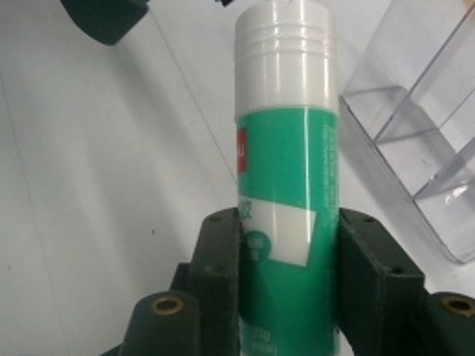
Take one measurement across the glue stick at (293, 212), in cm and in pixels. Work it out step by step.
Actual span ~ 2.3 cm
Edge pixels: (241, 213), (338, 212)
Span in the image = sqrt((338 - 241)**2 + (213 - 212)**2) = 97 px
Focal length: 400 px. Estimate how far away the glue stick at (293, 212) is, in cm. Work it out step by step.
Depth = focal length * actual span / span in the image = 400 * 2.3 / 97 = 9.5 cm
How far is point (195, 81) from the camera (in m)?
0.230
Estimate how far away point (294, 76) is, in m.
0.091
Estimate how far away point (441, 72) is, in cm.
18.5
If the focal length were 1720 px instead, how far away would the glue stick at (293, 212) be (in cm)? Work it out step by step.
Depth = focal length * actual span / span in the image = 1720 * 2.3 / 97 = 40.8 cm
